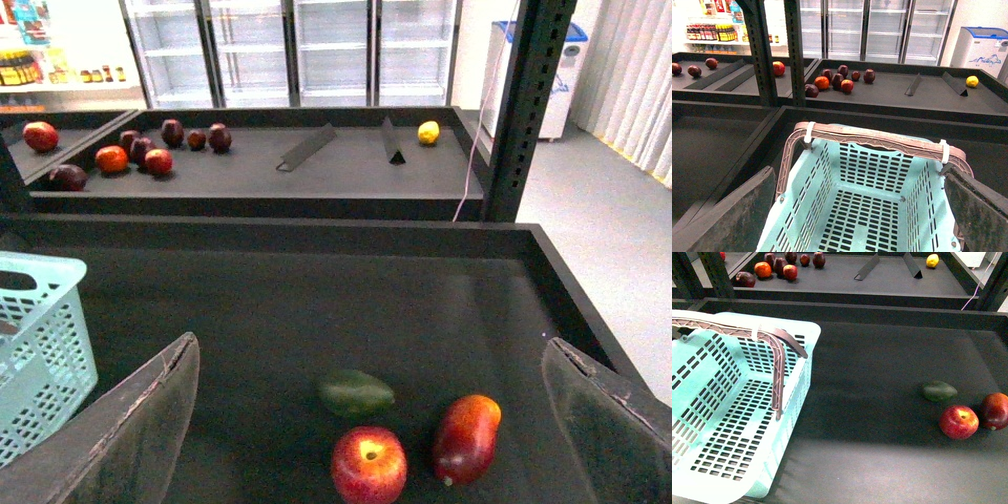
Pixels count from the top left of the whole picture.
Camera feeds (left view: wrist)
1. In 3D, how far are the fingertips from the green fruit near x=356, y=394 in mm?
444mm
2. Up-down offset from the TCP line to the darker apple near x=467, y=437, per the wrist camera in mm?
Down by 335mm
3. Tell me the sideways distance I'd have to cover to line up with the darker apple near x=467, y=437. I need it in mm.
Right by 137mm
4. how far do I still have to push forward to be even with the darker apple near x=467, y=437
I need it in mm.
224mm
